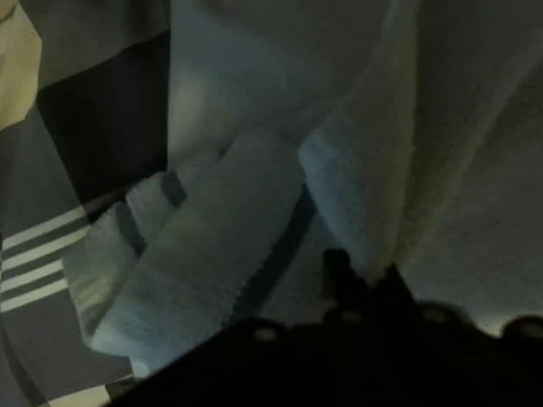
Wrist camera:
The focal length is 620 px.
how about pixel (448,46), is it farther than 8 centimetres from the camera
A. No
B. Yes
B.
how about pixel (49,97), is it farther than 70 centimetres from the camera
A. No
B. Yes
A.
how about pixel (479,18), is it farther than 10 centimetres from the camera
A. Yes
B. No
A.
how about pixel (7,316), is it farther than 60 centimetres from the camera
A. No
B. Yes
A.
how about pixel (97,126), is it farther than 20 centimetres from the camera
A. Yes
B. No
A.
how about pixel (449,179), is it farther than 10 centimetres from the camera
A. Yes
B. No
A.
